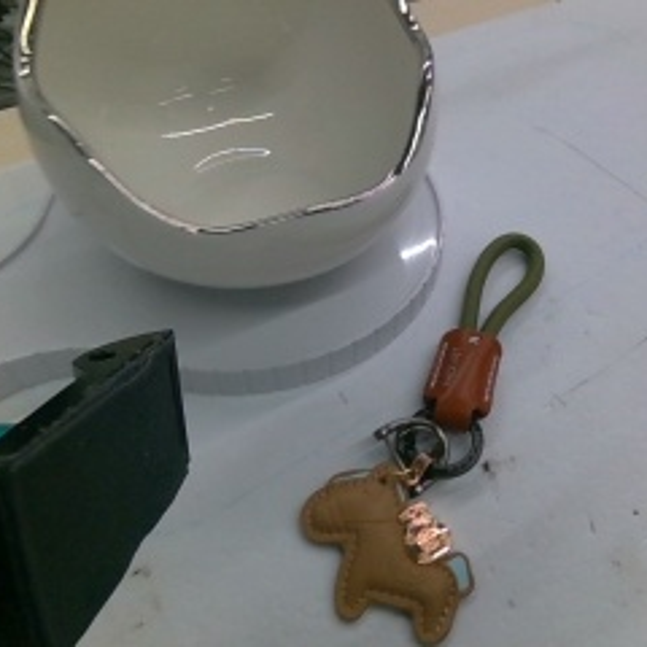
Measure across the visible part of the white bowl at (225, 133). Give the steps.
True size ≈ 11.8 cm
Edge pixels: (31, 144), (429, 144)
Size in the image = 429 - 31 = 398 px
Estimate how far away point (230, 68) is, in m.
0.236
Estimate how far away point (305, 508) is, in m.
0.185
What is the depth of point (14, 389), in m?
0.201
